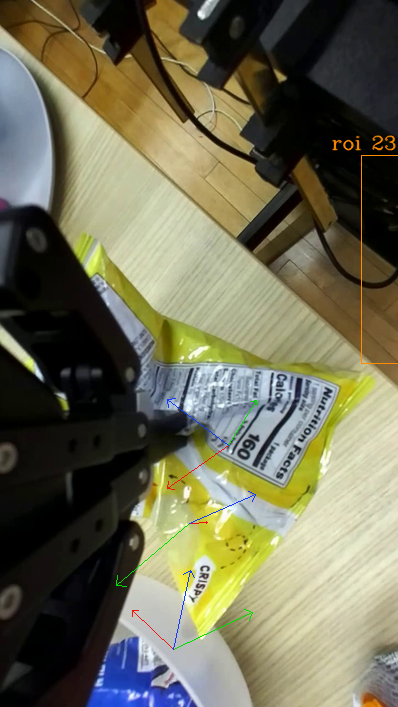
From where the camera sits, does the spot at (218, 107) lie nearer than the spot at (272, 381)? No
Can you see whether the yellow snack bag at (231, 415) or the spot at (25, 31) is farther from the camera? The spot at (25, 31)
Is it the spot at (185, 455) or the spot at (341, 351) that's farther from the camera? The spot at (341, 351)
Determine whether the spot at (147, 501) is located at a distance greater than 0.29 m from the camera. No
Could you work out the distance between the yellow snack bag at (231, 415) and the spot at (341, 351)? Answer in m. 0.101 m
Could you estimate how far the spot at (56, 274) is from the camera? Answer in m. 0.091 m
